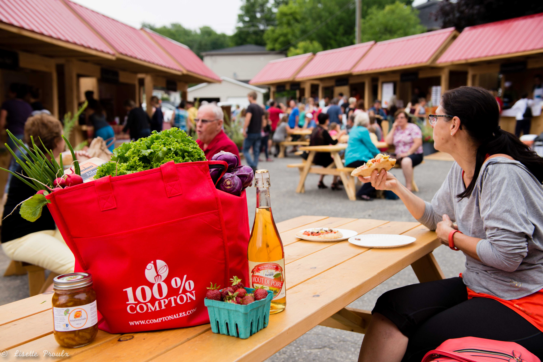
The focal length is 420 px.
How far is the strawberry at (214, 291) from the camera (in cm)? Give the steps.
Opposite edges: (211, 282), (211, 299)
Actual size ≈ 4.5 cm
Apparent size = 299 - 282 = 17 px
Distance from the camera = focal length · actual size / apparent size = 420 · 4.5 / 17 = 111.2 cm
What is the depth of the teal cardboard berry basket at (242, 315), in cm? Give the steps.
Opposite edges: (204, 304), (272, 295)
Actual size ≈ 17.7 cm
Apparent size = √((272 - 204)² + (304 - 295)²) = 69 px
Distance from the camera = focal length · actual size / apparent size = 420 · 17.7 / 69 = 107.7 cm
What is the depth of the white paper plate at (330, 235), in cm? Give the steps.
Opposite edges: (295, 234), (357, 234)
Actual size ≈ 32.9 cm
Apparent size = 357 - 295 = 62 px
Distance from the camera = focal length · actual size / apparent size = 420 · 32.9 / 62 = 222.9 cm
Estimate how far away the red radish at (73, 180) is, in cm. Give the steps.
Opposite edges: (65, 180), (83, 180)
Actual size ≈ 4.9 cm
Apparent size = 83 - 65 = 18 px
Distance from the camera = focal length · actual size / apparent size = 420 · 4.9 / 18 = 114.3 cm
